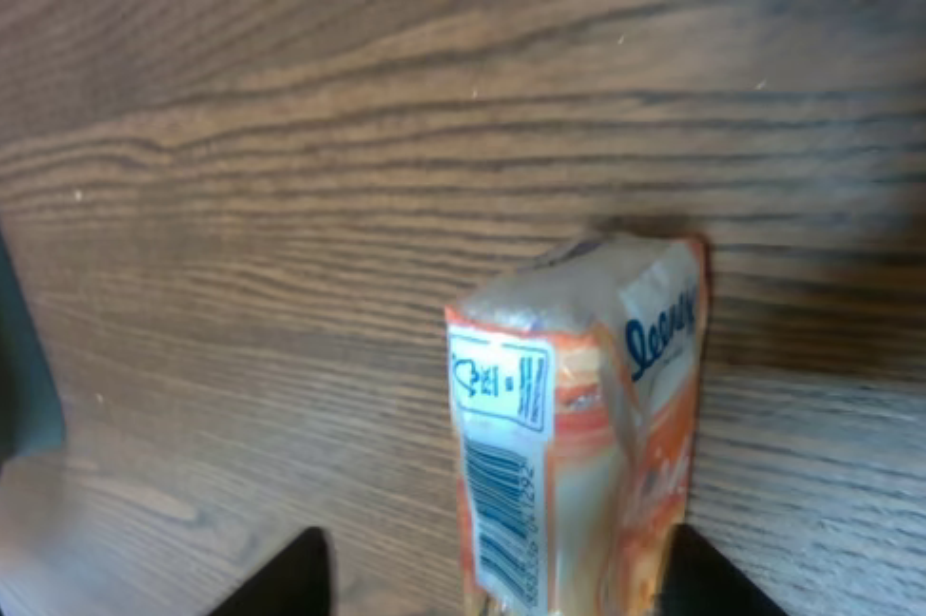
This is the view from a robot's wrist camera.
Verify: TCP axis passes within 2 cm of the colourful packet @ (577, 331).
no
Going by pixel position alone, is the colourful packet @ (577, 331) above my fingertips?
yes
